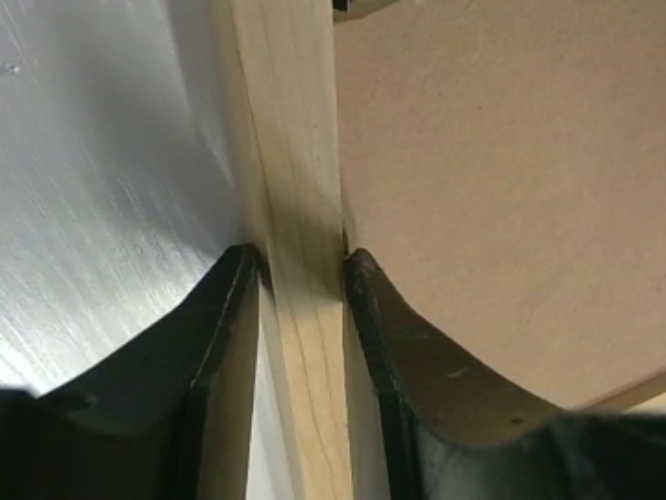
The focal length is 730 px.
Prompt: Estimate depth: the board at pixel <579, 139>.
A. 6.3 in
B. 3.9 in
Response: A

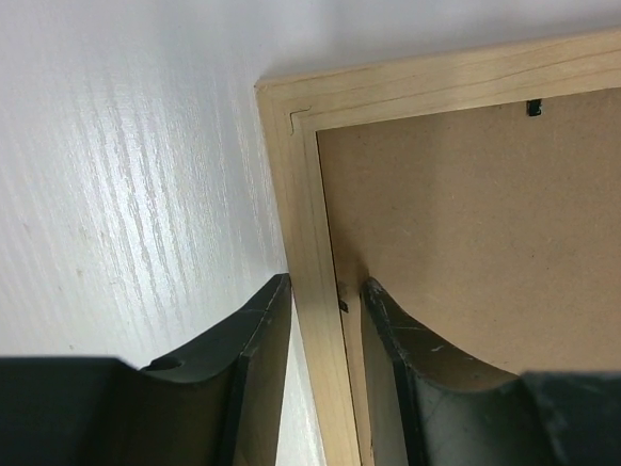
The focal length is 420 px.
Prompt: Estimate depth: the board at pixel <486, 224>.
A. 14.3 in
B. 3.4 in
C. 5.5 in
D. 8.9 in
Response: C

